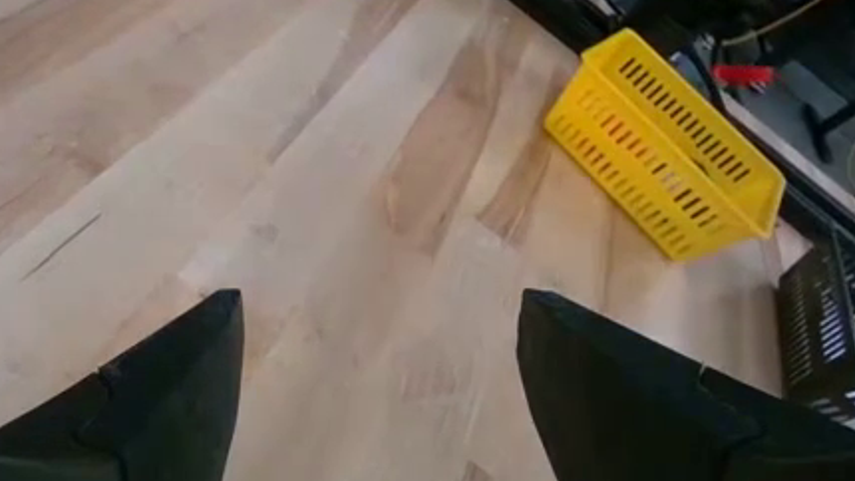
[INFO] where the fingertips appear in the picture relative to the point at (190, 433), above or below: Above.
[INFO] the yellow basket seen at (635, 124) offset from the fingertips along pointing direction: 0.289 m.
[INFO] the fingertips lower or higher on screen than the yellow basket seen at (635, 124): Lower.
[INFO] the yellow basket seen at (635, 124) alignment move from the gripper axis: 0.172 m right / 0.030 m down.
